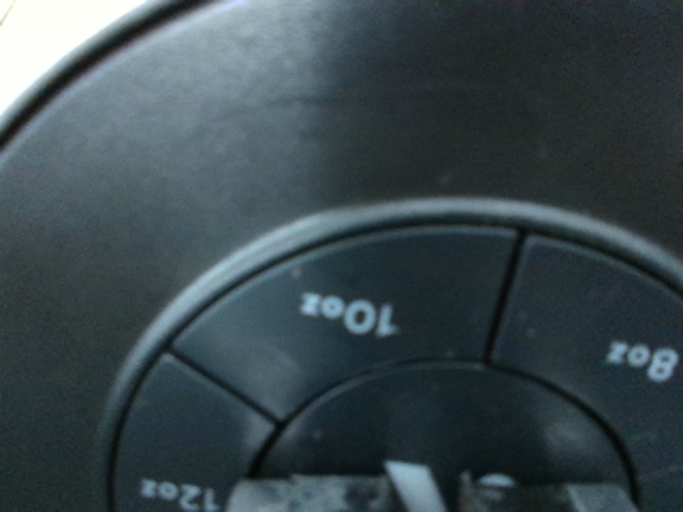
**Give the 3D distance separating the point at (54, 423) and the point at (543, 476). Round it.**
5 centimeters

**Tell me the distance from the viewpoint to the point at (523, 417).
A) 1 centimeter B) 4 centimeters C) 2 centimeters D) 6 centimeters**
D

**I'd like the distance from the camera to the point at (487, 483).
A) 4 centimeters B) 6 centimeters C) 11 centimeters**
B

**How far does the camera sit from the point at (543, 476)?
A) 10 centimeters B) 6 centimeters C) 15 centimeters D) 23 centimeters**
B

